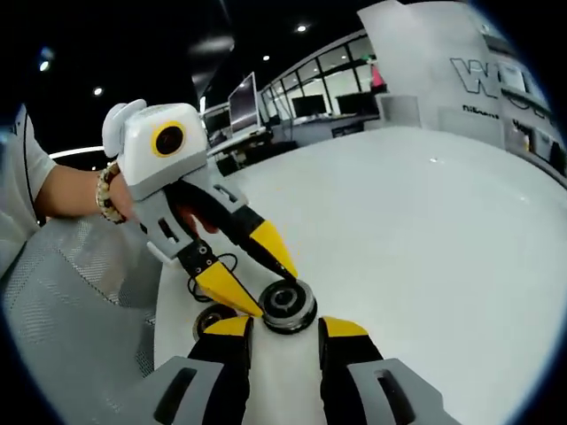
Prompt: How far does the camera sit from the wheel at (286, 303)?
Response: 12.3 centimetres

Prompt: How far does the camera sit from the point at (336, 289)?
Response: 14.6 centimetres

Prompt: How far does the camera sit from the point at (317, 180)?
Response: 35.7 centimetres

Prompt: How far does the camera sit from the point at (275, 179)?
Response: 42.6 centimetres

